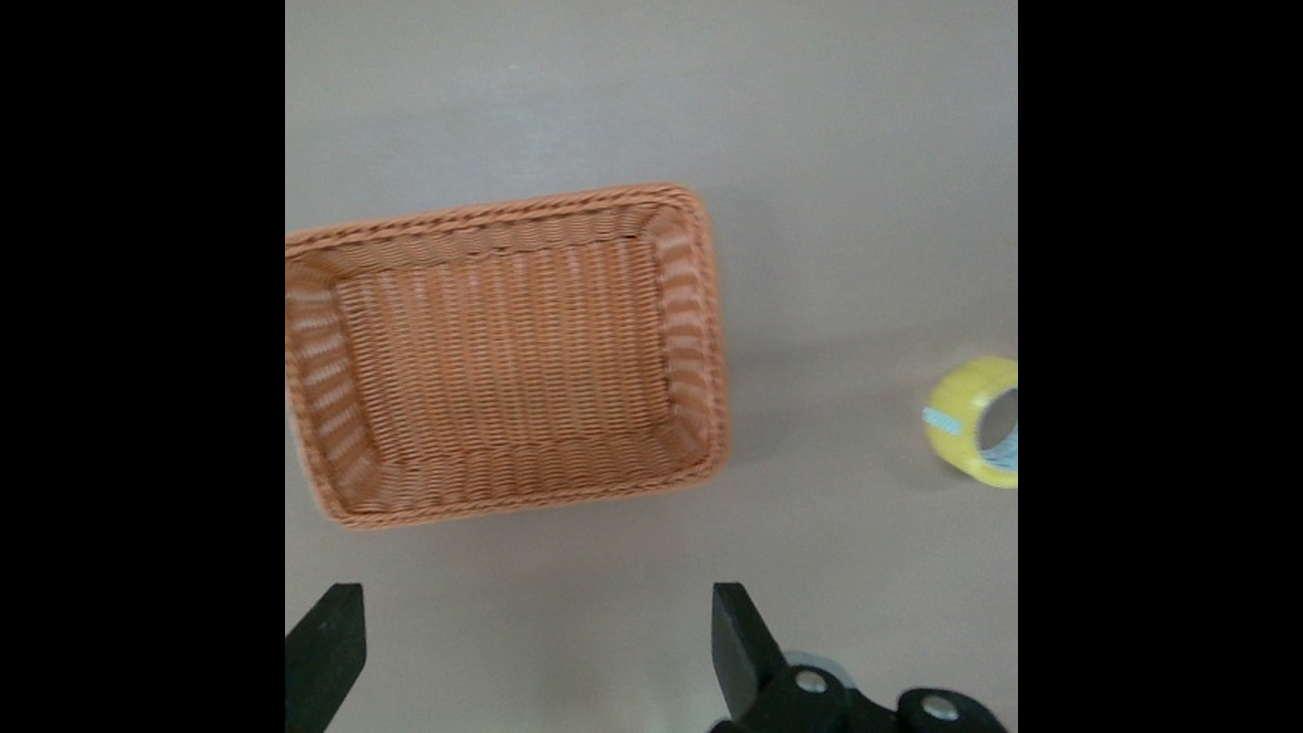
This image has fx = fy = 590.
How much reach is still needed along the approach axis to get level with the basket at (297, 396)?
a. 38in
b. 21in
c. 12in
c. 12in

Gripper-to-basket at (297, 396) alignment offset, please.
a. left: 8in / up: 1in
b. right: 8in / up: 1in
a. left: 8in / up: 1in

